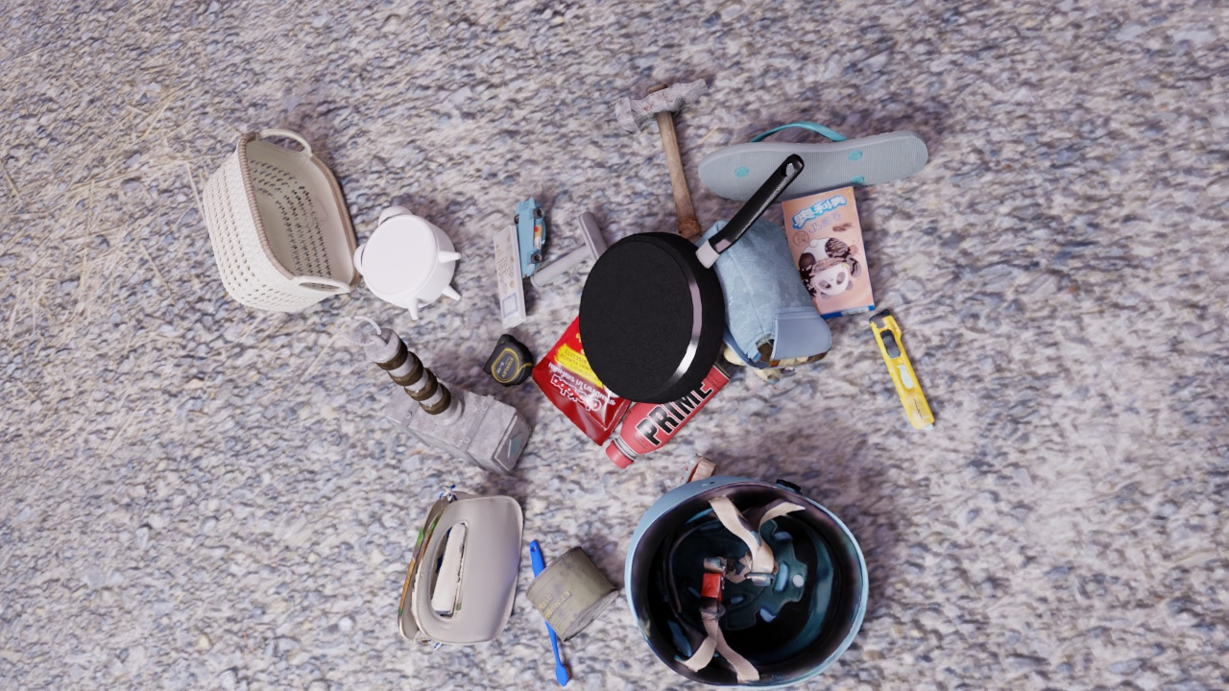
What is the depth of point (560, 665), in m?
1.111
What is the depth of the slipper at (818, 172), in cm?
107.2
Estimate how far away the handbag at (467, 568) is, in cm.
107.3
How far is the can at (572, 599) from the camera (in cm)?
107.2
